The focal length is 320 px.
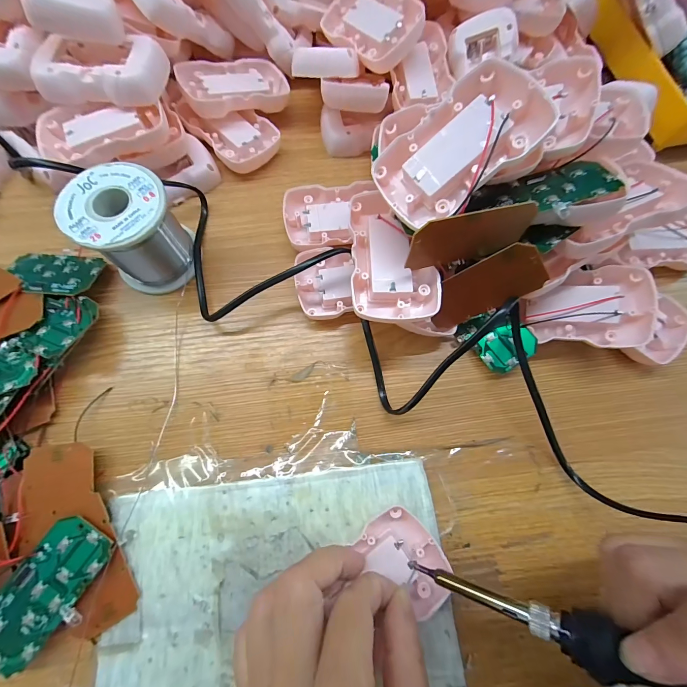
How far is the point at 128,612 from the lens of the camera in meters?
0.184

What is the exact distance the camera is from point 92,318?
8.70 inches

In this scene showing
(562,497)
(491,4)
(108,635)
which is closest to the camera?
(108,635)

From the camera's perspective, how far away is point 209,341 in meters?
0.237

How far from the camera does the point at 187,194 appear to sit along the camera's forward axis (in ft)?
0.893

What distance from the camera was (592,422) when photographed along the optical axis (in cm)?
23.1

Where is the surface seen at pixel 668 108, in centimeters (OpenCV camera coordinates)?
(27.8, -20.0, 27.4)

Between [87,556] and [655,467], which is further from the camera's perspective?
[655,467]

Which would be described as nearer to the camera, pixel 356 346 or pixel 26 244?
pixel 356 346

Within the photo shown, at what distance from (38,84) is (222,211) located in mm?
138

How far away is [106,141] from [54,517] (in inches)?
9.82

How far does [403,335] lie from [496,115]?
0.140 m

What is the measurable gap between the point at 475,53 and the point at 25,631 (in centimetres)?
49.5

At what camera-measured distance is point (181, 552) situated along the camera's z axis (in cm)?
19.3

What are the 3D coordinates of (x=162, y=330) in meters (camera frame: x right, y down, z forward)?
(-0.135, -0.010, 0.239)

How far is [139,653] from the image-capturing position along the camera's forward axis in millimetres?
179

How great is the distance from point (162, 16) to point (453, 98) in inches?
9.14

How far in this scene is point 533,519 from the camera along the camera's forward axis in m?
0.210

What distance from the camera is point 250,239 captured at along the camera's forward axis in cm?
26.3

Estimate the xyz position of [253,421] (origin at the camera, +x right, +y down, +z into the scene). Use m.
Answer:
(-0.062, 0.054, 0.223)

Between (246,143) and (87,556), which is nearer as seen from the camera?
(87,556)

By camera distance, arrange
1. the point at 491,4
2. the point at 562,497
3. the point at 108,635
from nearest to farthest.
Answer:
the point at 108,635 → the point at 562,497 → the point at 491,4

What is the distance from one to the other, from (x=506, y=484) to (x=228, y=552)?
18.4 centimetres
